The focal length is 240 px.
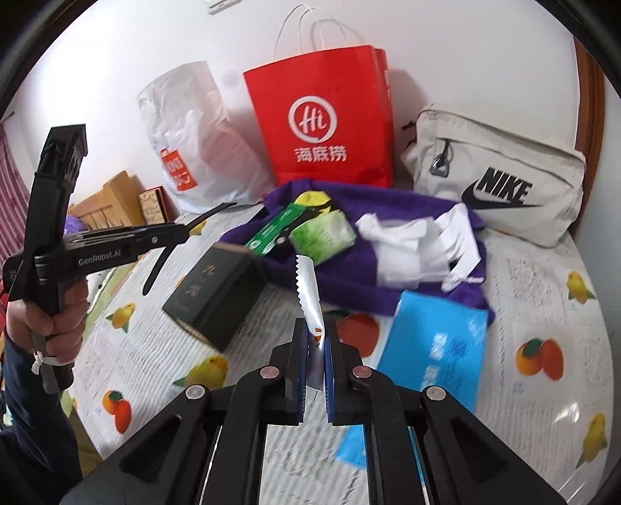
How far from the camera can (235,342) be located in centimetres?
26.7

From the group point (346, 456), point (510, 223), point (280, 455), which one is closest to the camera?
point (346, 456)

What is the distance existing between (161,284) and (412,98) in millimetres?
596

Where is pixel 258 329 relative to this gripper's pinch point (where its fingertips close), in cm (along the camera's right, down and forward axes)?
(-7.0, 4.1, 14.6)

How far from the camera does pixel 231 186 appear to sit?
0.439m

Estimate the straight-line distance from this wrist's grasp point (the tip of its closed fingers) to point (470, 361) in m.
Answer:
0.127

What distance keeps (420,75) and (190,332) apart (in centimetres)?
57.8

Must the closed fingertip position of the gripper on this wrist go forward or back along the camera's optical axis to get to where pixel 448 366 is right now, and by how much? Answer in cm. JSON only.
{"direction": "forward", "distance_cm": 1.9}

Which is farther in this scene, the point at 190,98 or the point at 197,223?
the point at 190,98

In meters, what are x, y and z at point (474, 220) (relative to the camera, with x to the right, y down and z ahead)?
(0.230, -0.064, 0.287)

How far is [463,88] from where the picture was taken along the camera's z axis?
0.303m

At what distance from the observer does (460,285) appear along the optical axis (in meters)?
0.227

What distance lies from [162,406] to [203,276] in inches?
6.93

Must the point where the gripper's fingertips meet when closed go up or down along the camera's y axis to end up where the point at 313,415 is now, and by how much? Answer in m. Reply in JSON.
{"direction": "down", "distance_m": 0.107}

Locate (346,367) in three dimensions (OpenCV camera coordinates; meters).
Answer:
(0.011, 0.038, 0.083)

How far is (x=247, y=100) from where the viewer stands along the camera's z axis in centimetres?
45.1

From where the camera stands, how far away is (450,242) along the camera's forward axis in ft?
0.845

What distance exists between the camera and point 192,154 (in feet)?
1.185

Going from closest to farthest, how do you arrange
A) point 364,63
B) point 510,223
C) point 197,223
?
point 197,223 → point 364,63 → point 510,223

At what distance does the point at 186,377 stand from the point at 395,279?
0.898 feet

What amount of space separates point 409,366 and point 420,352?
0.015 m

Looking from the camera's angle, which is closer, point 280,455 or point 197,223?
point 280,455

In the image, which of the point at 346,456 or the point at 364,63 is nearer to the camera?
the point at 346,456

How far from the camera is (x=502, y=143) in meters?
0.246

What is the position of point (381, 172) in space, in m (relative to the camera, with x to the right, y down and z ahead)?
(0.112, -0.157, 0.376)

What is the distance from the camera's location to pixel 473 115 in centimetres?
25.8

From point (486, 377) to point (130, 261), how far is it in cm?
32.6
